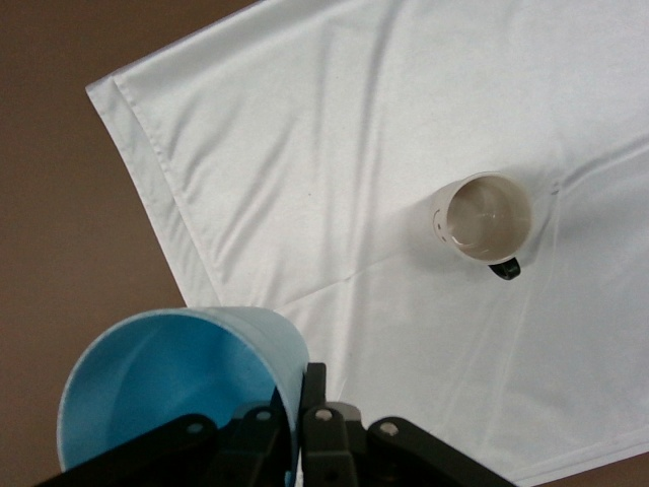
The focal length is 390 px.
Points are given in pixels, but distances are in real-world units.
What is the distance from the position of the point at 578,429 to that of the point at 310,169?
482mm

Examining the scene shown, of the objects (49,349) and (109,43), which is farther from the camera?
(49,349)

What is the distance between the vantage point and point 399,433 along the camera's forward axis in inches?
4.22

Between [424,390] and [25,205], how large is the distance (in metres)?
0.57

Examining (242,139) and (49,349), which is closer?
(242,139)

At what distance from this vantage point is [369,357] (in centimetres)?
50.8

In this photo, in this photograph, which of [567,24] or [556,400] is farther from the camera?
[556,400]

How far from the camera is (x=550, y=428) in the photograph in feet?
1.67

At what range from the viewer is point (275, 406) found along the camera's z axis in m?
0.13

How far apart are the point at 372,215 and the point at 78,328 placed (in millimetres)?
416

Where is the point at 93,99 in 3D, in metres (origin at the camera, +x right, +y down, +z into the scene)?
(-0.289, -0.183, 0.481)

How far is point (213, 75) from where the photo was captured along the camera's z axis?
47.4 cm

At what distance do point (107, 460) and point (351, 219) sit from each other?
411 millimetres

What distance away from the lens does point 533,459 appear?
1.686 feet

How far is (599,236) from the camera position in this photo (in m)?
0.48

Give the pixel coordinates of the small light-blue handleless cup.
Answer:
[184, 380]

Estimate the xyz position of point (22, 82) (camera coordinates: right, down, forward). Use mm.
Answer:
(-378, -205, 484)

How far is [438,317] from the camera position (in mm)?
499
